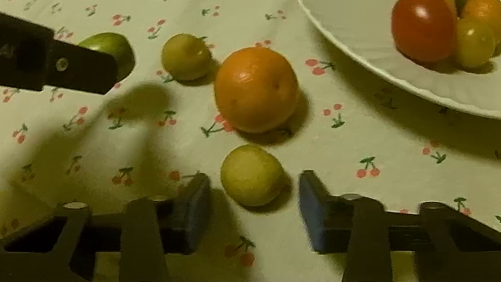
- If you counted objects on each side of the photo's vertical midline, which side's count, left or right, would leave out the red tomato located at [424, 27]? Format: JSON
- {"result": "left"}
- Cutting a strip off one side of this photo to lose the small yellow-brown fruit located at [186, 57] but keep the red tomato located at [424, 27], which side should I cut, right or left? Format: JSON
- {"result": "left"}
